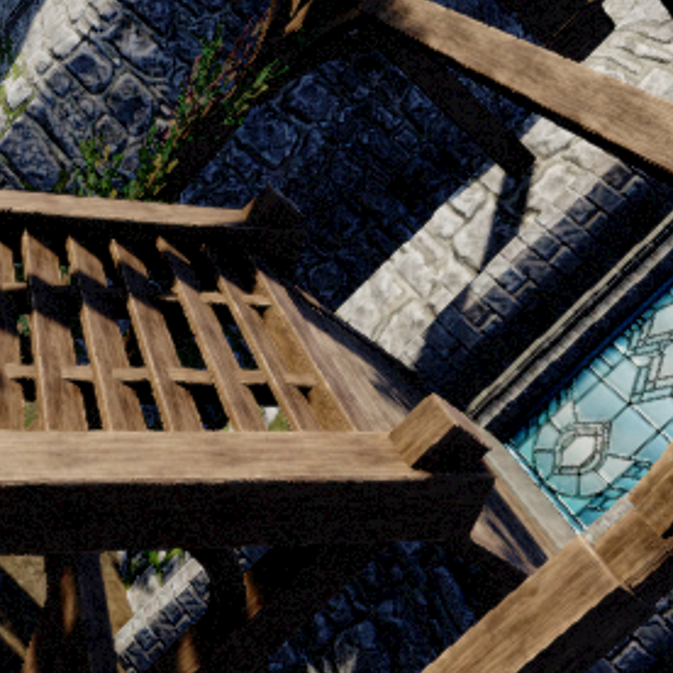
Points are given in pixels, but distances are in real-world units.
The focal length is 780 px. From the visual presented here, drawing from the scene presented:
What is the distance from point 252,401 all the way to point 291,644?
15.4 ft

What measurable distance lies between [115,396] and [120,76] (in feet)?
27.8

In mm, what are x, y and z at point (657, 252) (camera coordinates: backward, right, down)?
(-8480, 3007, -922)

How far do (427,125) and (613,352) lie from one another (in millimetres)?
6741

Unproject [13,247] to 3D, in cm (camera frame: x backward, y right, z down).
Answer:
(-628, -274, -72)

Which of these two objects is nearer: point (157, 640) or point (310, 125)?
point (157, 640)

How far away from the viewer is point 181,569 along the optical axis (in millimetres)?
10213

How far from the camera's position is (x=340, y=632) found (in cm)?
910

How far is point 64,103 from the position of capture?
39.4 ft

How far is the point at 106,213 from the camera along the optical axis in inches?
257

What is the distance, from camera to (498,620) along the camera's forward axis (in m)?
4.00

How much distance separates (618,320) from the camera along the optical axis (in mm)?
8864

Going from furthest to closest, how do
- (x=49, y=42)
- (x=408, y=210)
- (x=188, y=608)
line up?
(x=408, y=210)
(x=49, y=42)
(x=188, y=608)

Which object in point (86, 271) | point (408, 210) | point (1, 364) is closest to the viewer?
point (1, 364)

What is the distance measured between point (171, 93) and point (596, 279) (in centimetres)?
667

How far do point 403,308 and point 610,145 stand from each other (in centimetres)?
565

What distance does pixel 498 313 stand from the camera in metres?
8.85

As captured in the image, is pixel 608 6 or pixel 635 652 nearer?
pixel 635 652

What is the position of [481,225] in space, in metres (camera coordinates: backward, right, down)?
(-10.08, 1.69, -1.42)

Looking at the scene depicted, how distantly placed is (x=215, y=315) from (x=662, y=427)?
4170mm

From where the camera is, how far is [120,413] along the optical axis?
4.89 metres

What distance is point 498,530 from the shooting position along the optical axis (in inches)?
266

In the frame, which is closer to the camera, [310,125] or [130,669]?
[130,669]
